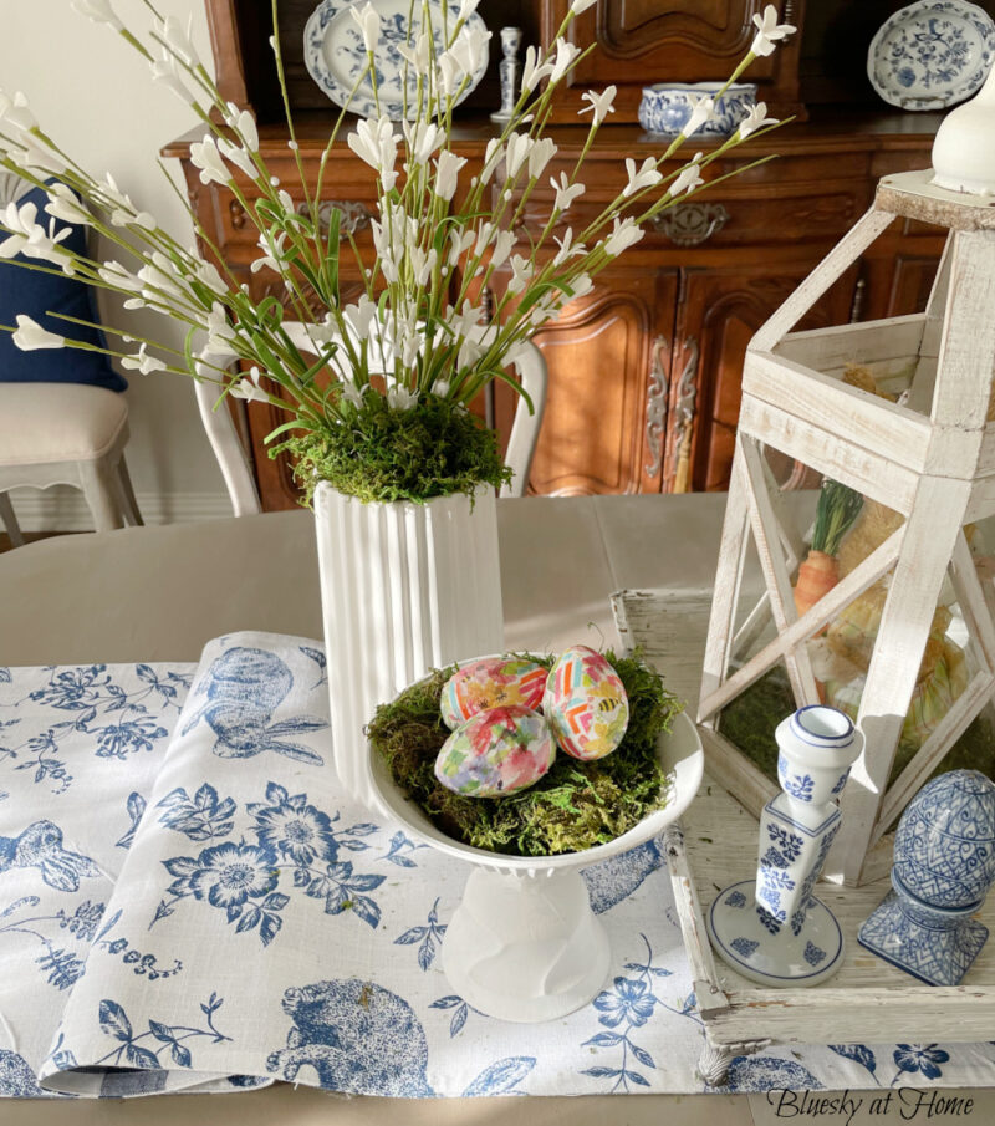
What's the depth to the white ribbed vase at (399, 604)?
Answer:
around 98.9 centimetres
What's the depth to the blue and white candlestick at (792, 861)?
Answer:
around 86.1 centimetres
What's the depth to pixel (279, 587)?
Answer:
around 134.3 centimetres
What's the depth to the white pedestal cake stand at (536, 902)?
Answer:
around 88.6 centimetres
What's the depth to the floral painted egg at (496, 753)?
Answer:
around 83.1 centimetres
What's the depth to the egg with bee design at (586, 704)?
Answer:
around 84.3 centimetres
